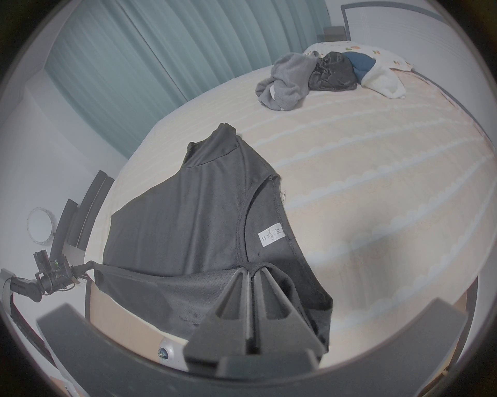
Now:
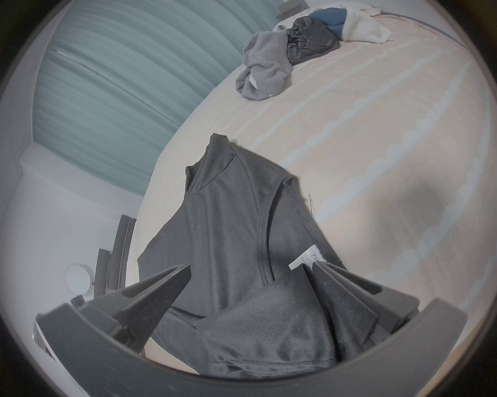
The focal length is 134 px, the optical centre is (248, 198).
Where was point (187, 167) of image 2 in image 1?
[190, 143]
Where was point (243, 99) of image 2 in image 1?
[258, 102]
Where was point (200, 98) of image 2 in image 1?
[216, 82]
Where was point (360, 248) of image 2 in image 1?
[309, 232]
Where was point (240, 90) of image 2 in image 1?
[258, 93]
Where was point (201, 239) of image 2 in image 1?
[189, 204]
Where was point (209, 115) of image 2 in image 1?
[221, 103]
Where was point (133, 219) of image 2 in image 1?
[110, 178]
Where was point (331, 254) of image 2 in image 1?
[289, 231]
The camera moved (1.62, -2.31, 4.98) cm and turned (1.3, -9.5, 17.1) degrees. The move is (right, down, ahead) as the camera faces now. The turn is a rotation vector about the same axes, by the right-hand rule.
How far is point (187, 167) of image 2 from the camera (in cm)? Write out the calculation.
In image 1: (190, 143)
Lens distortion: too large to triangulate
Depth by eye ≈ 32.7 cm
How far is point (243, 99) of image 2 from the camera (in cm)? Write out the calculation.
In image 1: (258, 102)
Lens distortion: too large to triangulate
Depth by eye ≈ 34.5 cm
